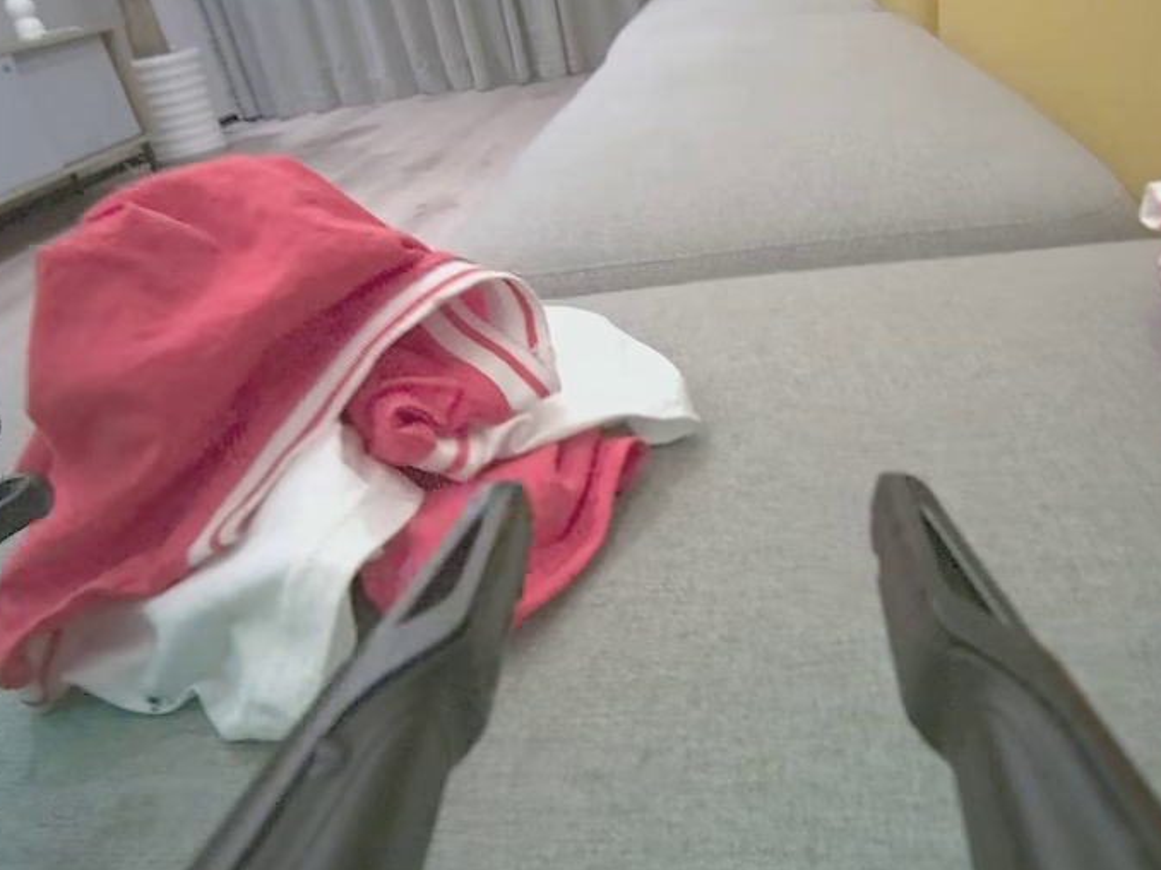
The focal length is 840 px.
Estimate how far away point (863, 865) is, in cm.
16.9
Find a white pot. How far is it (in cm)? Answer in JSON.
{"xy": [180, 74], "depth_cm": 291.3}
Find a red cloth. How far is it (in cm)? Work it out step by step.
Pixel: (242, 310)
Edges: (111, 196), (265, 492)
Apparent size = √((265 − 111)² + (492 − 196)²) = 334 px
Real size ≈ 9.3 cm
Depth = focal length × real size / apparent size = 840 × 9.3 / 334 = 23.4 cm
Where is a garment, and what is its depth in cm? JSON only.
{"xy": [233, 639], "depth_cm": 21.7}
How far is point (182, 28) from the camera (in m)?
3.318
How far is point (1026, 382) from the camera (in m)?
0.302
